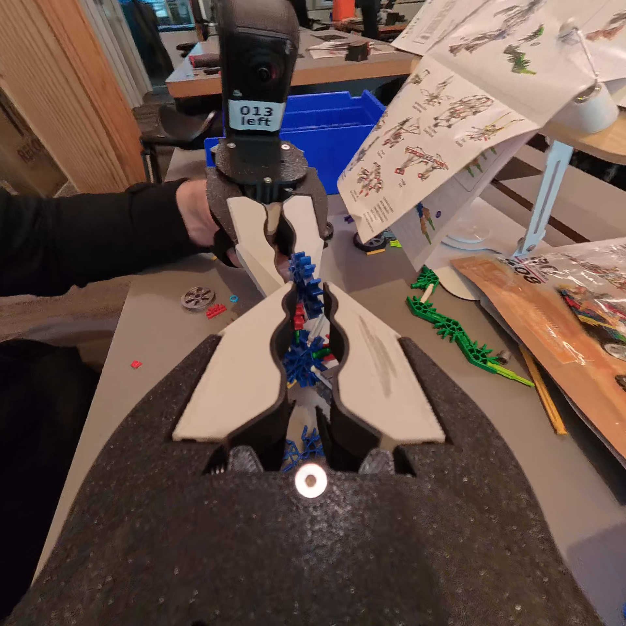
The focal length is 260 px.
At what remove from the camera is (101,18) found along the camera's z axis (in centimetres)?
339.7

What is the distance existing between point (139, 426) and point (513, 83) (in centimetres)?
31.4

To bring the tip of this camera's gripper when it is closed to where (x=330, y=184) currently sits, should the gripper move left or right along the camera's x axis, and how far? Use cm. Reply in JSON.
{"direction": "right", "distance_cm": 3.0}

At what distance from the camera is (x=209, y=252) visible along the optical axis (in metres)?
0.350

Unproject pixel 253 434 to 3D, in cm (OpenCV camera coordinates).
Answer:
(-1.5, 3.1, 6.6)

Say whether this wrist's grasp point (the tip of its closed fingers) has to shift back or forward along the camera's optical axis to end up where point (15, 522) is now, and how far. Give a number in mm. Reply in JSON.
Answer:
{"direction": "forward", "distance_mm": 84}

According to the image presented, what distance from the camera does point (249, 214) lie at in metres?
0.190

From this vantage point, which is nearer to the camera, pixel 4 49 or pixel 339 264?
pixel 339 264

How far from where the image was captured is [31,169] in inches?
83.37

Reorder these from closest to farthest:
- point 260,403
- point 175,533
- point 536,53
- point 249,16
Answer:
1. point 175,533
2. point 260,403
3. point 249,16
4. point 536,53

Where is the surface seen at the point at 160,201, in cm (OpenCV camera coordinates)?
(-17.5, -12.8, 30.1)

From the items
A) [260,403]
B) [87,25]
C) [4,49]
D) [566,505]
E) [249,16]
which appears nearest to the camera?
[260,403]

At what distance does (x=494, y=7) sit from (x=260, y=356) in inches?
15.80

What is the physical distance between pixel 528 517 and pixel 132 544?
71 millimetres

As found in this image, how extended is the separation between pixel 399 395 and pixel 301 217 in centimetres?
16.1

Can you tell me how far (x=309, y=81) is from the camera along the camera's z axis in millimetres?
714

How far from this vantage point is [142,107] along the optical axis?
12.688 ft

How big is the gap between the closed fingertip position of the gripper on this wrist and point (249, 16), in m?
0.145

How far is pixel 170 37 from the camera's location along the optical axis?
147.40 inches

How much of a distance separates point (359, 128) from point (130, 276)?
1599 millimetres

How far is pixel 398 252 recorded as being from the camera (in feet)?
1.159

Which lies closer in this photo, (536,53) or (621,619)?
(621,619)

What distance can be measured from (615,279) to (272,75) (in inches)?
15.94

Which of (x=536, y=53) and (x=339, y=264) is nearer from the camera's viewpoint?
(x=536, y=53)

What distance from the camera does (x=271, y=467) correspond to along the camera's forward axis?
0.648 ft

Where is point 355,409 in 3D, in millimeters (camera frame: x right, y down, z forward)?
(11, 26, 70)

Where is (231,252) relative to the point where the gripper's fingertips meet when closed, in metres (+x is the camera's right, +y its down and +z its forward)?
(-0.065, -0.033, 0.056)
